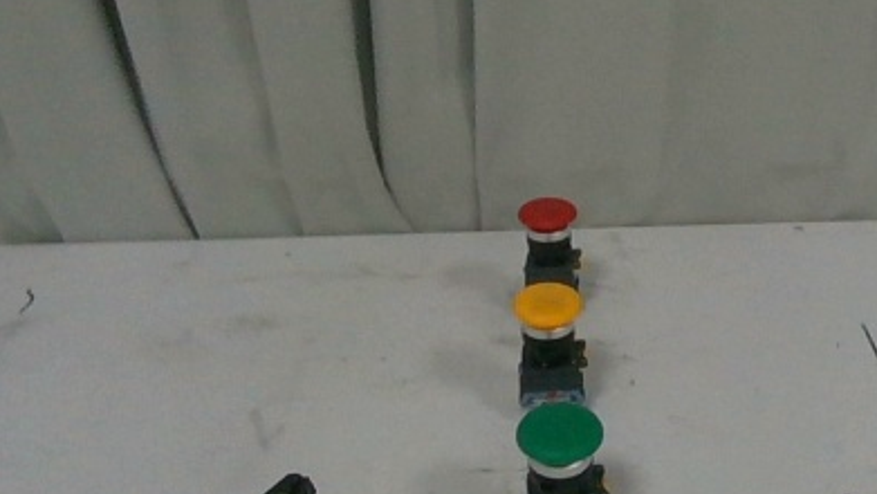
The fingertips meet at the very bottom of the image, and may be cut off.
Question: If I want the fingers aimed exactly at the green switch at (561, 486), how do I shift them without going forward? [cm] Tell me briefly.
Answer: Go 1.4 cm left and 20.4 cm down.

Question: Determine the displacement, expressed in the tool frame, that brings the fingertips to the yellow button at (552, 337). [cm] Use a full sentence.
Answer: It's 2.0 cm left, 19.8 cm down and 32.3 cm forward in the gripper's frame.

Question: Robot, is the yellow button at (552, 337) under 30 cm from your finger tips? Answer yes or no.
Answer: no

